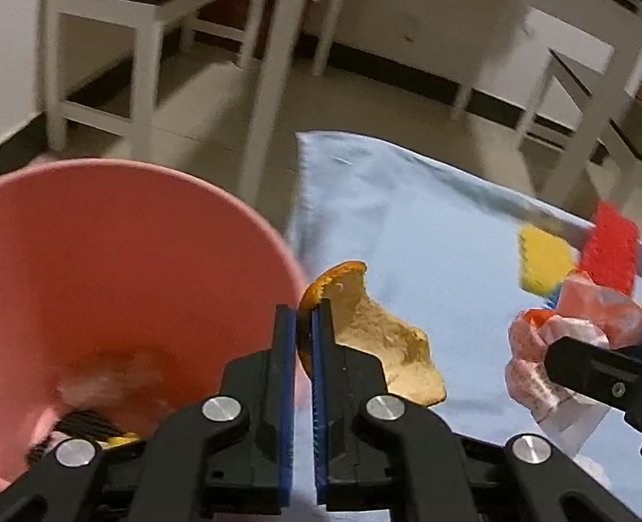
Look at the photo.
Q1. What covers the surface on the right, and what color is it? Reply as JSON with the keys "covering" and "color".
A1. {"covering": "cloth", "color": "light blue"}

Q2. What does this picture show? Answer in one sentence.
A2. A black gripper is holding a piece of orange peel between a pink bucket and a light blue cloth with a few colorful items on it.

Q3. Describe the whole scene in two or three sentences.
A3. A black gripper holds a piece of orange peel next to a large pink bucket that has some items inside it. To the right is a light blue cloth with a yellow sponge-like piece, a red textured piece and some crumpled wrapping on it. White furniture legs stand on a tiled floor in the background.

Q4. Depth reading at the orange peel at (381, 342)? Report lengths in centimetres. Digits only.
A4. 15.1

